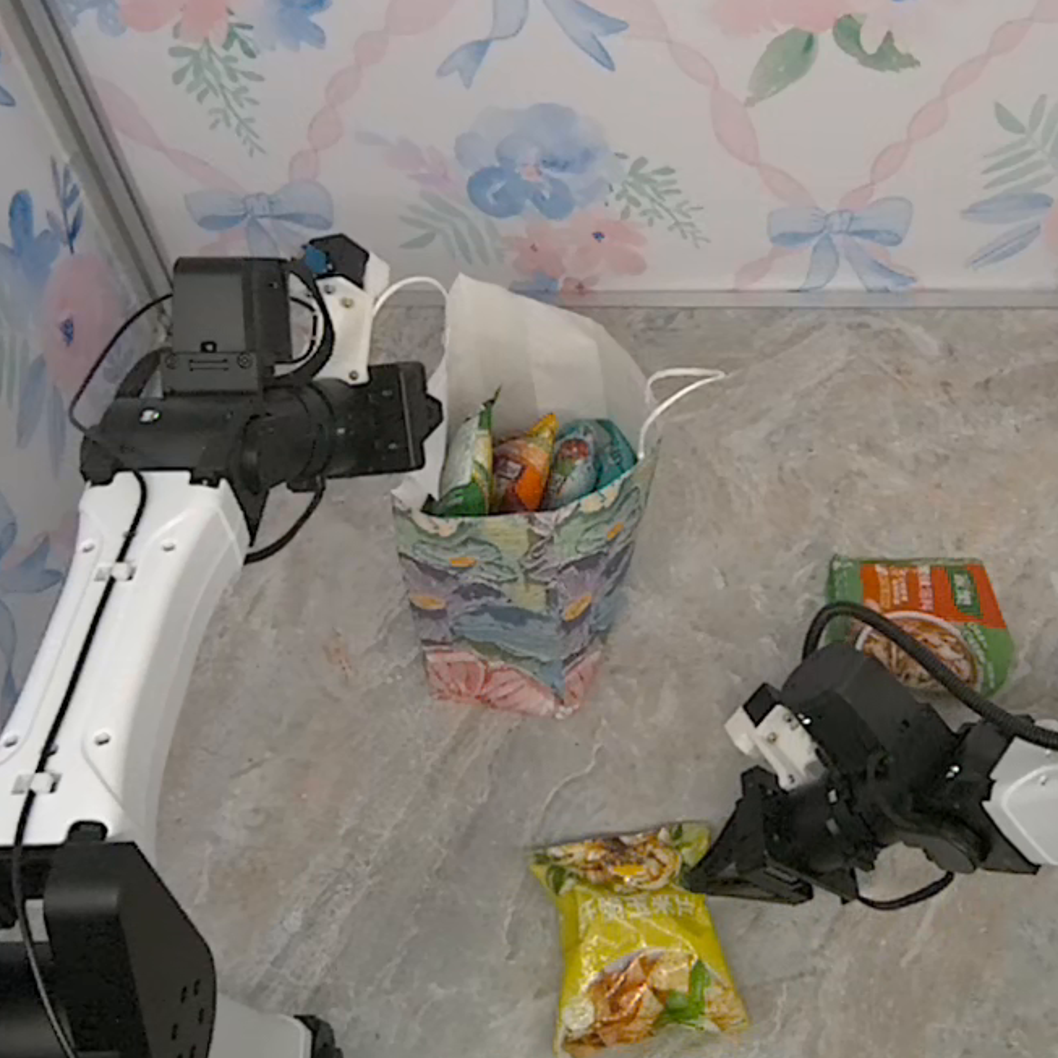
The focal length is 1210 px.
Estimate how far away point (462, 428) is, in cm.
88.6
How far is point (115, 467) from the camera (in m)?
0.551
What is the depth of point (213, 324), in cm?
62.0
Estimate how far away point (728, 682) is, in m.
0.966
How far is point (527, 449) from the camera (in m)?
0.904
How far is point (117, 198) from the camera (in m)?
1.132
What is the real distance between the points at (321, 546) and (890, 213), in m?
0.623
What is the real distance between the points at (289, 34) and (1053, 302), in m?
0.786
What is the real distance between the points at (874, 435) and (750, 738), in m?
0.370
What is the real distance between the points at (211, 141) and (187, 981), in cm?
85.1
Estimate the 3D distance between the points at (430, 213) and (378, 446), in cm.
51.2
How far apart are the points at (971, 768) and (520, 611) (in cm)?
32.0
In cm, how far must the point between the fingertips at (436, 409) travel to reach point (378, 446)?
10.5
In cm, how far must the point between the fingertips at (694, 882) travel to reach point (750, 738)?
10.7
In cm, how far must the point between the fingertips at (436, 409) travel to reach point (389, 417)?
10.7
